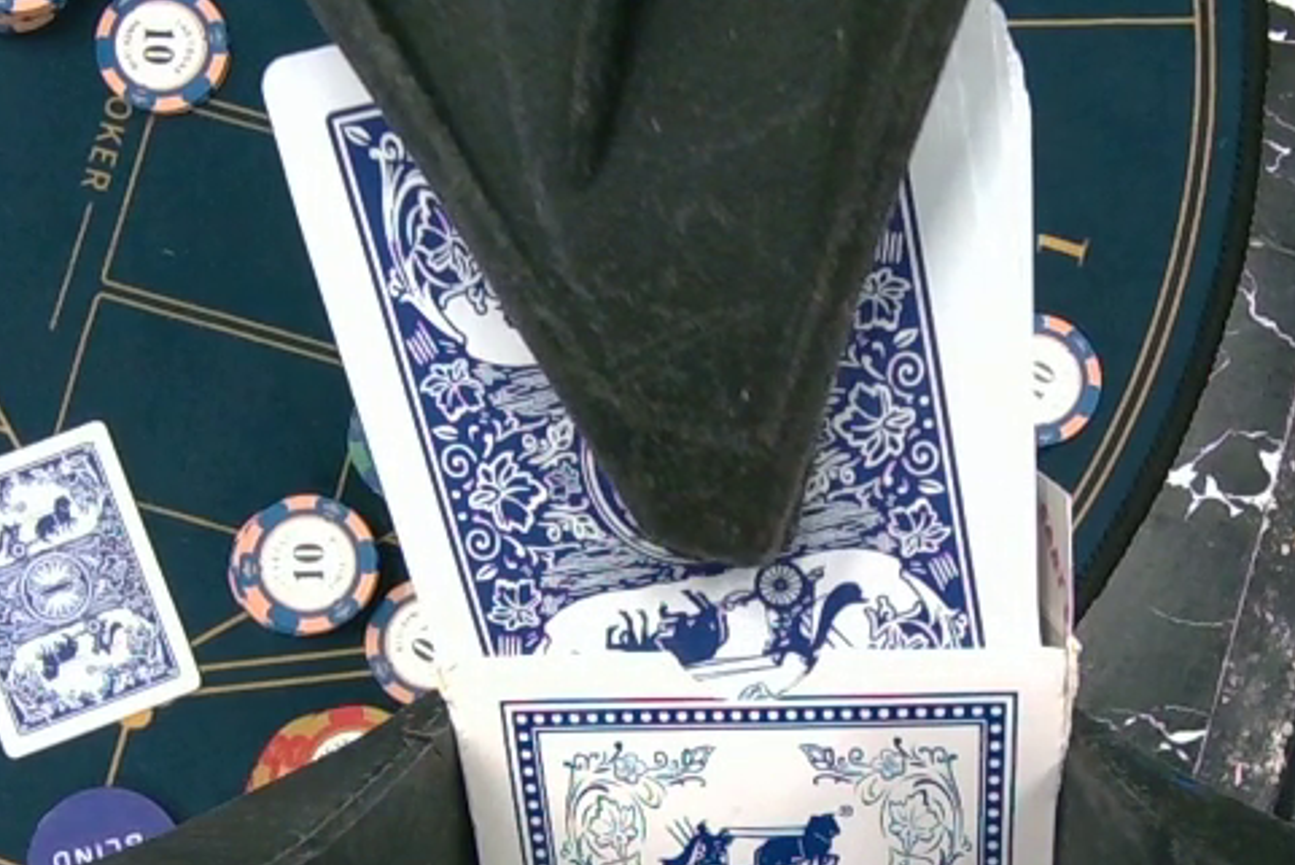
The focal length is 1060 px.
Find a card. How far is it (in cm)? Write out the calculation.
Position in the image: (41, 551)
Opposite edges: (3, 457), (106, 723)
Span in pixels = √((106 − 3)² + (723 − 457)²) = 285 px
True span ≈ 8.8 cm
Depth = focal length × true span ÷ span in pixels = 1060 × 8.8 ÷ 285 = 32.7 cm
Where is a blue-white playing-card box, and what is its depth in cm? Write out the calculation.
Position in the image: (765, 785)
Opposite edges: (441, 652), (1070, 584)
Span in pixels = √((1070 − 441)² + (652 − 584)²) = 633 px
True span ≈ 6.8 cm
Depth = focal length × true span ÷ span in pixels = 1060 × 6.8 ÷ 633 = 11.4 cm
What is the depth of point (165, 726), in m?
0.322
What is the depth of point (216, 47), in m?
0.320
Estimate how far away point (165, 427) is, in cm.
32.2
